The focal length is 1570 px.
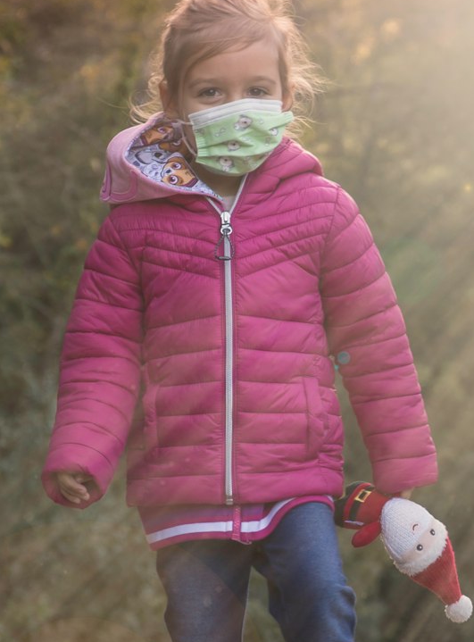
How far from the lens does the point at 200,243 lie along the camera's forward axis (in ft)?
12.2

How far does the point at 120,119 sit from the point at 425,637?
6909 mm

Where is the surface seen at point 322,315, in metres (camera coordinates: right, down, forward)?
(0.21, -0.01, 3.83)

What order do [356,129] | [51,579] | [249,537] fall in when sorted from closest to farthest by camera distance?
1. [249,537]
2. [51,579]
3. [356,129]

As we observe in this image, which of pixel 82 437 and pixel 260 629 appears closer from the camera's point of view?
pixel 82 437

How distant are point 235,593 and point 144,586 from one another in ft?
14.8

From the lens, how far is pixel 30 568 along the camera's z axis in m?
7.65

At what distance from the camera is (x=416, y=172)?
34.0 feet

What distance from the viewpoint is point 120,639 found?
799 centimetres

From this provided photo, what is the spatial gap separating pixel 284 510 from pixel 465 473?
10.0 m

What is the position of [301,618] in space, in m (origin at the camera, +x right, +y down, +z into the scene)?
(0.15, 0.68, 3.58)

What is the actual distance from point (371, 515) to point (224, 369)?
0.52 meters

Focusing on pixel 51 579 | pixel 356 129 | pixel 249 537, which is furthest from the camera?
pixel 356 129

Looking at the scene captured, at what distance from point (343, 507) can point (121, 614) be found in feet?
14.5

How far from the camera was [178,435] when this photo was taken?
3632mm

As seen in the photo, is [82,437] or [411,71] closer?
[82,437]

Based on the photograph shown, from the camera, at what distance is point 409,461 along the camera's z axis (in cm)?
375

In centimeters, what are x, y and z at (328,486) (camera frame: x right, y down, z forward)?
(21, 39, 369)

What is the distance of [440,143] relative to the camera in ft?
34.4

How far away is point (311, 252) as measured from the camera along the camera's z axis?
3.77 meters

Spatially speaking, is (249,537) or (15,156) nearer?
(249,537)

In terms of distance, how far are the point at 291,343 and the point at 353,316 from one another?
0.20m

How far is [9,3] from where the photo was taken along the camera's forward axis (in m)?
8.54
